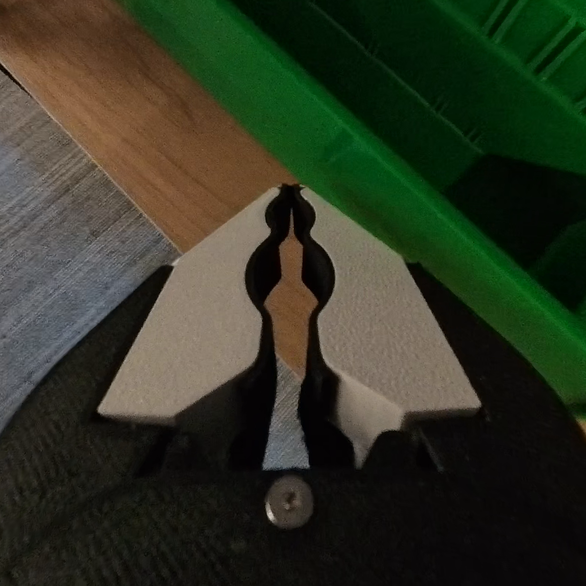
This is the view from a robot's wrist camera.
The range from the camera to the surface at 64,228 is 0.860 m.
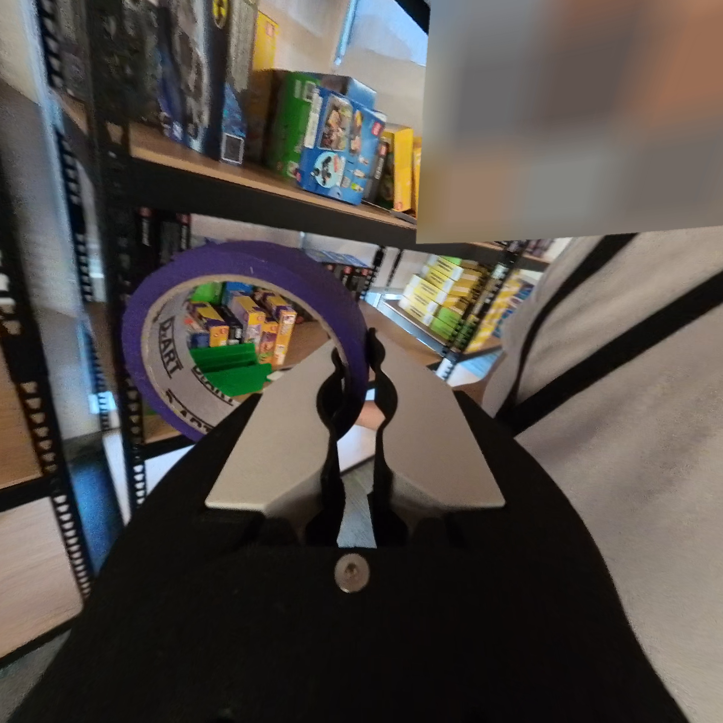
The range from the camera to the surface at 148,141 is 0.446 m.
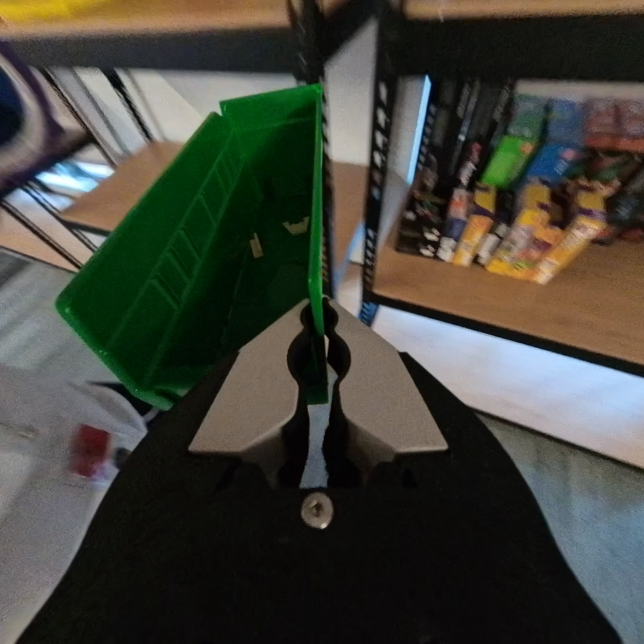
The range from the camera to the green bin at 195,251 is 0.200 m.
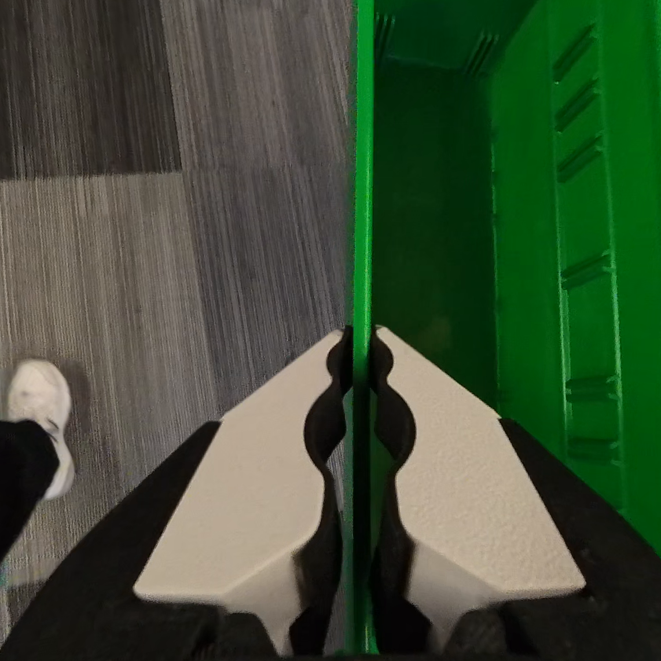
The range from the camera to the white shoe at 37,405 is 1.022 m.
